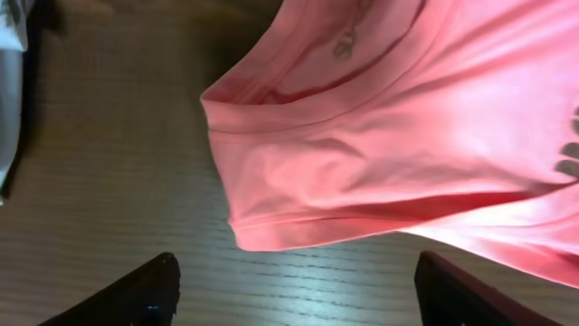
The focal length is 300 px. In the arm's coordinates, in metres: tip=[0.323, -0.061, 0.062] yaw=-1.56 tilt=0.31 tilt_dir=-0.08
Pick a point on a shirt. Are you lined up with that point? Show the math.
Shirt: pixel (380, 136)
Spot straight below the gripper: (286, 206)
Gap right in the picture ~ 0.051 m
Gap up in the picture ~ 0.038 m
Picture right, in the arm's axes = (cos(yaw), sin(yaw)) = (cos(-1.56), sin(-1.56)) = (0.011, -1.000)
Picture up, in the arm's axes = (-sin(yaw), cos(yaw)) = (1.000, 0.011)
Move = gap right * picture right + gap up * picture up = 0.051 * (0.011, -1.000) + 0.038 * (1.000, 0.011) = (0.039, -0.051) m
Target = tip + move = (0.323, -0.061) + (0.039, -0.051) = (0.362, -0.112) m
Length of the move = sqrt(0.039**2 + (-0.051)**2) = 0.064 m
Lined up (within 0.02 m)? 0.064 >= 0.02, so no
